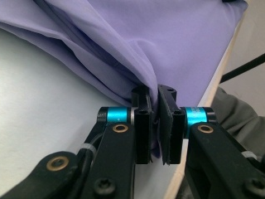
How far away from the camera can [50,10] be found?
0.348 ft

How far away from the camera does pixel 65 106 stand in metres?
0.110

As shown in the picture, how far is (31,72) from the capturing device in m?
0.113

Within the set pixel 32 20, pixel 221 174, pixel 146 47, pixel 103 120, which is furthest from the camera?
pixel 146 47

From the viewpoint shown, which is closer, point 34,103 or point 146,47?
point 34,103

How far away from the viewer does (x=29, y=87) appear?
109mm

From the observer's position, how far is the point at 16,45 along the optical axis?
0.343 ft

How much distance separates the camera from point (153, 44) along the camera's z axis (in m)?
0.162

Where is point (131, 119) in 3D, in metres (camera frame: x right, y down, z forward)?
(0.000, 0.009, 0.080)

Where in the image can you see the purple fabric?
(156, 50)

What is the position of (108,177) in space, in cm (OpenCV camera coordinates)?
(-0.6, 2.1, 4.8)

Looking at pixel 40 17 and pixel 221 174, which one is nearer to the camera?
pixel 221 174

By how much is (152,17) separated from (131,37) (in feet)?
0.135

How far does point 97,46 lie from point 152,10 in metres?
0.094

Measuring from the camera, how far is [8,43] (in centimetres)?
10.4

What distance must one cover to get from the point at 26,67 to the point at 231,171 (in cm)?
12.1

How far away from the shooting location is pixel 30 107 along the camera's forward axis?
104 mm
